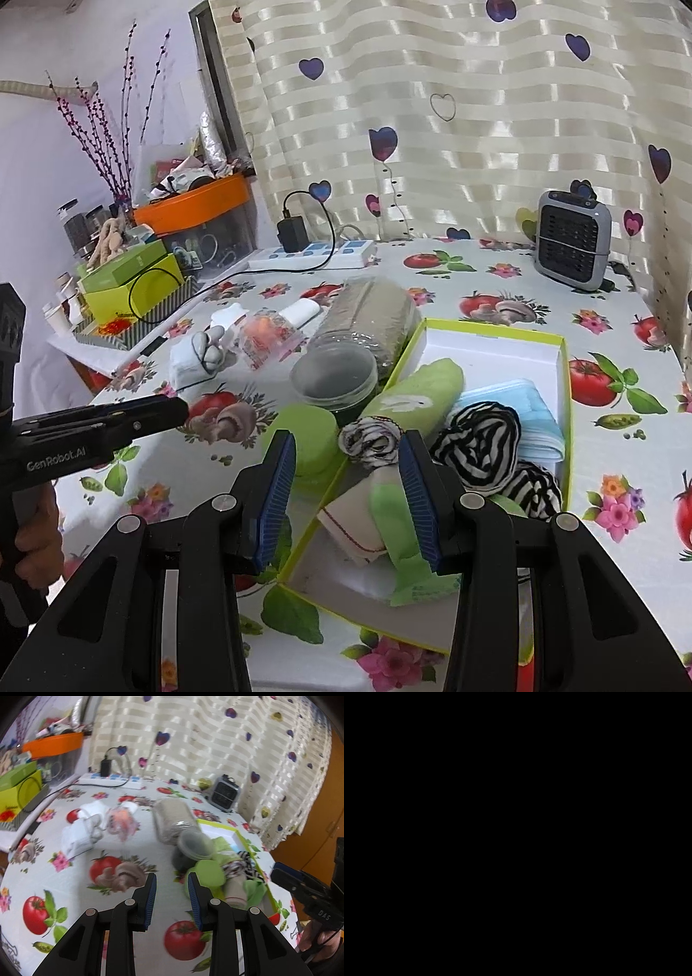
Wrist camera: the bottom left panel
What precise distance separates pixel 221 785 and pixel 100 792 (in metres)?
0.462

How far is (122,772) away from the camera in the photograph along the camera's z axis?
1.675ft

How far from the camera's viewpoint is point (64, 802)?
0.941 ft

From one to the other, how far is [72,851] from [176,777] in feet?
1.774

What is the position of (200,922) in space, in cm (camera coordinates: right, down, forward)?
(1.7, 4.6, 6.5)

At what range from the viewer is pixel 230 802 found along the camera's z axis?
503 millimetres

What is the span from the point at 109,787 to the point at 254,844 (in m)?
0.565

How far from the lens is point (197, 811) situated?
0.456m

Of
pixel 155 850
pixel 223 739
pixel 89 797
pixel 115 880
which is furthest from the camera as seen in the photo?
pixel 223 739

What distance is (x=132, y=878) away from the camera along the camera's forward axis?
0.209 meters

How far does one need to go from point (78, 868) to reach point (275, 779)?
2.660 ft

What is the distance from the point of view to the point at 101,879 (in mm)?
188

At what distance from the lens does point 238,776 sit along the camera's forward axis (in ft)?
1.878

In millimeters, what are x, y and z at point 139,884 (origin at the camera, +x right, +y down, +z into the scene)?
(-52, 68, 205)

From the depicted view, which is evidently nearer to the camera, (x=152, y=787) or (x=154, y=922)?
(x=154, y=922)

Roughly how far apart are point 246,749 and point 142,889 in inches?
28.41

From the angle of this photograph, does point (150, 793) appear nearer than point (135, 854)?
No

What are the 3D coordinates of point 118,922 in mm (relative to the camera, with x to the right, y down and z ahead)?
(-29, 44, 59)

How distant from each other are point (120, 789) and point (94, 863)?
1.046 ft

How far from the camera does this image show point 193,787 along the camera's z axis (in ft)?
2.030

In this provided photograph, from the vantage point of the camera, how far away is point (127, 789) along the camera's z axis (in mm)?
436

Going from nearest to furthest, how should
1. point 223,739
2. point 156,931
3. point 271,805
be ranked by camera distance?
point 156,931 < point 223,739 < point 271,805

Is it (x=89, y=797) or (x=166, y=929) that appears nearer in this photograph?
(x=166, y=929)
